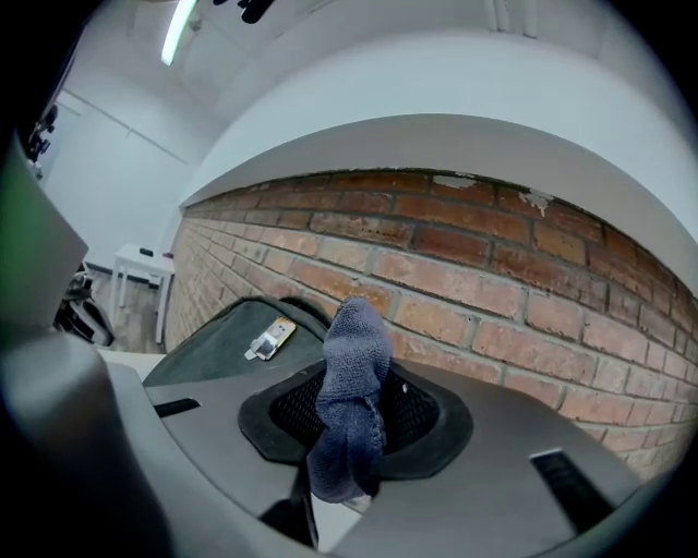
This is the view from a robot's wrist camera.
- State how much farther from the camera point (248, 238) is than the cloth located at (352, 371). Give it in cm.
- Close to 41.1 cm.
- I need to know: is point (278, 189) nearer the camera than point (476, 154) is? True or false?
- false
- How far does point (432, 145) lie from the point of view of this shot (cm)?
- Maybe 18.2 cm.
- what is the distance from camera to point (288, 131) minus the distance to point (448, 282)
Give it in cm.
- My estimate is 5.7 cm.
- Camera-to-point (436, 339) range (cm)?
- It's roughly 21.0 cm from the lens.
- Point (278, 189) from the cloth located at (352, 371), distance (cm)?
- Close to 58.2 cm.
